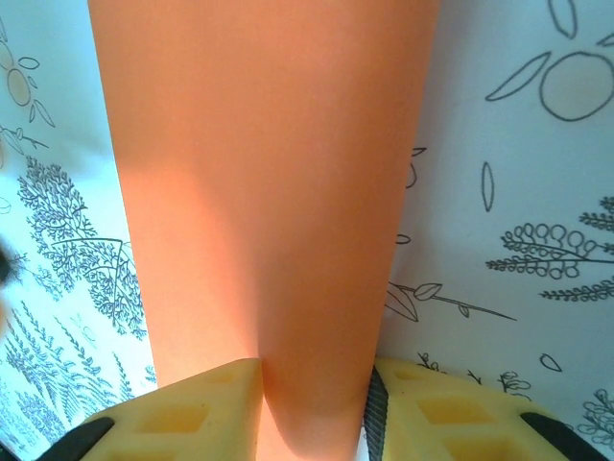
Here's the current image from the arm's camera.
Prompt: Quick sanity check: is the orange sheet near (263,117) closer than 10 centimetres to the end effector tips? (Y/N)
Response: Y.

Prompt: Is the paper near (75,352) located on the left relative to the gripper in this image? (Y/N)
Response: Y.

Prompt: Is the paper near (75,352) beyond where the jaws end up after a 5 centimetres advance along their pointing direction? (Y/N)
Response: Y.

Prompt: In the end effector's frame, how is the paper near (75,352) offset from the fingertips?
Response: 11.5 centimetres to the left, 5.9 centimetres down and 7.0 centimetres forward.

